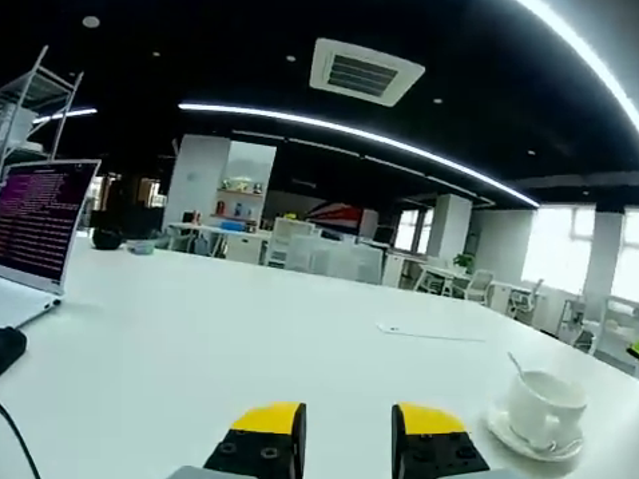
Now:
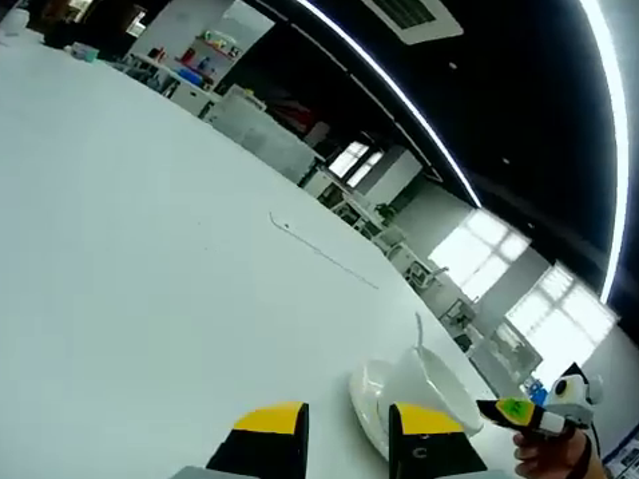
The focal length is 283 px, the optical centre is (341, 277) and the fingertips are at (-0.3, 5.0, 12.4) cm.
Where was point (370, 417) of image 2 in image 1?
[509, 436]
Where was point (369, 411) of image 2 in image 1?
[507, 432]
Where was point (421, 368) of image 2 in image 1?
[526, 387]
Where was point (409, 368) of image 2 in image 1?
[518, 391]
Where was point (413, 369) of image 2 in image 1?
[521, 391]
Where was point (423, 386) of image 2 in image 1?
[533, 400]
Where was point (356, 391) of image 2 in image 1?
[492, 422]
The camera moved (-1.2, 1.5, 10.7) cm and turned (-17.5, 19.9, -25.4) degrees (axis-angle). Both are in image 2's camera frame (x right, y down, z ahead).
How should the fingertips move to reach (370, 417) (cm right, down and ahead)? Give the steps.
In image 1: (509, 436)
Lens distortion: too large to triangulate
Depth by eye: about 20.5 cm
Right of the camera: about 2.3 cm
Down from the camera: about 11.1 cm
From the fingertips = (right, down, depth) - fingertips = (2.3, 11.1, 20.5) - (-0.3, 5.0, 12.4) = (2.6, 6.1, 8.1) cm
Is that point where the fingertips would close? no
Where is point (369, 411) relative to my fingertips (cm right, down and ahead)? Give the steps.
In image 1: (507, 432)
Lens distortion: too large to triangulate
Depth by eye: about 21.2 cm
Right of the camera: about 2.3 cm
Down from the camera: about 10.9 cm
From the fingertips = (right, down, depth) - fingertips = (2.3, 10.9, 21.2) - (-0.3, 5.0, 12.4) = (2.6, 5.9, 8.8) cm
Is that point where the fingertips would close? no
